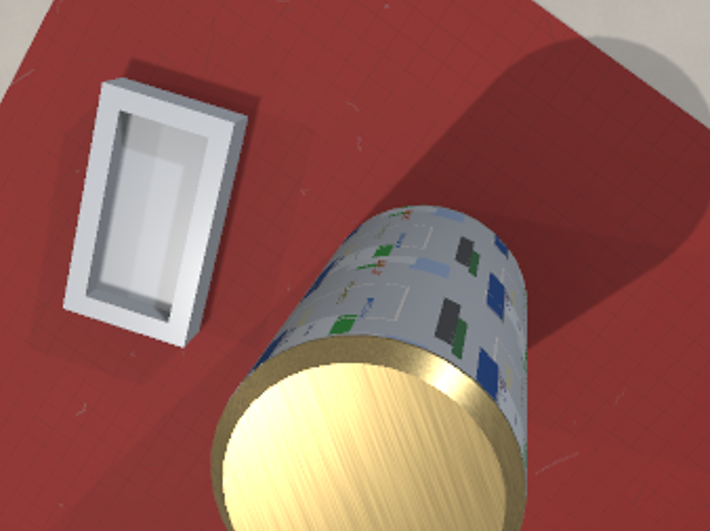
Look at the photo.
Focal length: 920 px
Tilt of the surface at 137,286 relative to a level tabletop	0 degrees
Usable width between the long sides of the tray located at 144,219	1 inch
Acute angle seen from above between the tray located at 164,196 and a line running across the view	75 degrees
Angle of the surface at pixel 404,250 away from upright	0 degrees
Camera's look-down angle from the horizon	70 degrees
